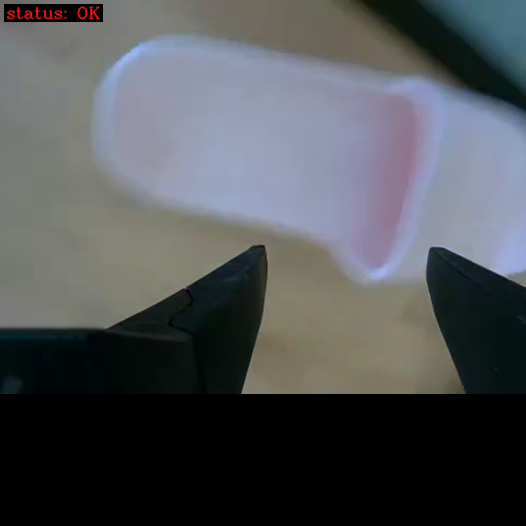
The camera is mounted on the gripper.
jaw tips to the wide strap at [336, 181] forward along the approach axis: 8cm
